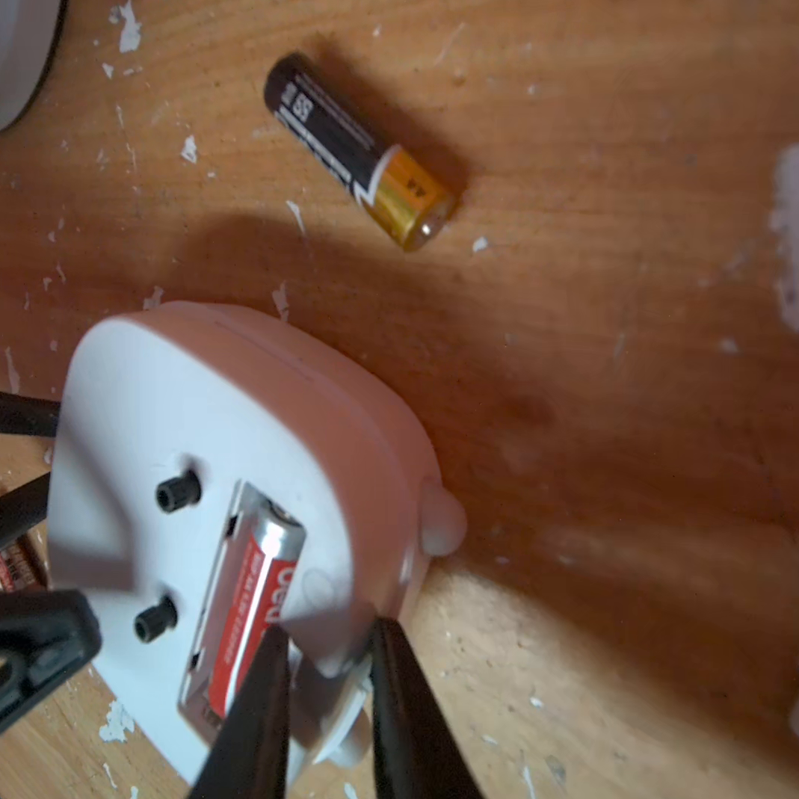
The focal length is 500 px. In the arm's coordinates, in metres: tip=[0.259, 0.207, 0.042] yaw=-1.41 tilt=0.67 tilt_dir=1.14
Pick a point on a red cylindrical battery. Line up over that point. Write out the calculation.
Red cylindrical battery: at (258, 602)
Going straight down, the gripper lands at: (338, 651)
Gap right in the picture ≈ -0.014 m
Gap up in the picture ≈ 0.008 m
Picture right, in the arm's axes = (cos(yaw), sin(yaw)) = (cos(-1.41), sin(-1.41)) = (0.160, -0.987)
Picture up, in the arm's axes = (-sin(yaw), cos(yaw)) = (0.987, 0.160)
Move = gap right * picture right + gap up * picture up = -0.014 * (0.160, -0.987) + 0.008 * (0.987, 0.160) = (0.006, 0.015) m
Target = tip + move = (0.259, 0.207) + (0.006, 0.015) = (0.265, 0.222) m
Length of the move = sqrt(0.006^2 + 0.015^2) = 0.016 m
Lined up to begin with (within 0.02 m)? 0.016 < 0.02, so yes
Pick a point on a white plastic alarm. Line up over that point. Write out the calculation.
White plastic alarm: at (223, 424)
Going straight down, the gripper lands at: (338, 651)
Gap right in the picture ≈ -0.023 m
Gap up in the picture ≈ 0.039 m
Picture right, in the arm's axes = (cos(yaw), sin(yaw)) = (cos(-1.41), sin(-1.41)) = (0.160, -0.987)
Picture up, in the arm's axes = (-sin(yaw), cos(yaw)) = (0.987, 0.160)
Move = gap right * picture right + gap up * picture up = -0.023 * (0.160, -0.987) + 0.039 * (0.987, 0.160) = (0.035, 0.029) m
Target = tip + move = (0.259, 0.207) + (0.035, 0.029) = (0.294, 0.236) m
Length of the move = sqrt(0.035^2 + 0.029^2) = 0.045 m
Lined up to begin with (within 0.02 m)? 0.045 >= 0.02, so no
